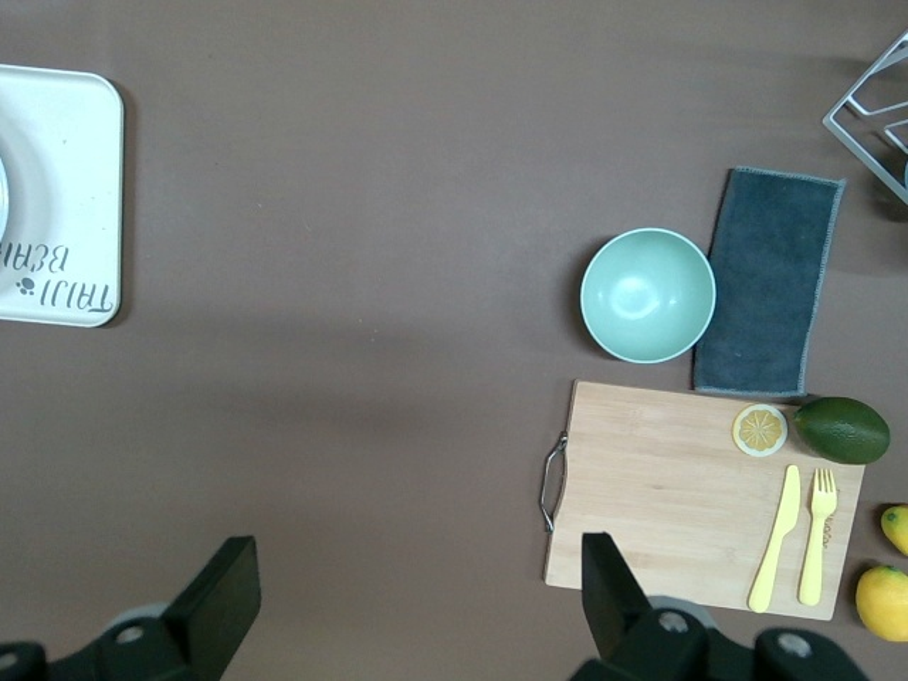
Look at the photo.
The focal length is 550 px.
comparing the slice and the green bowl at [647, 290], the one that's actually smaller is the slice.
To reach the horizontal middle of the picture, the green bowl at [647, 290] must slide left.
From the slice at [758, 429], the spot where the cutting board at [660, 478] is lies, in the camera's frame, 103 mm to the left, 56 mm down and 10 mm forward.
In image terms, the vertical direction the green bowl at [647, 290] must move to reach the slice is down.
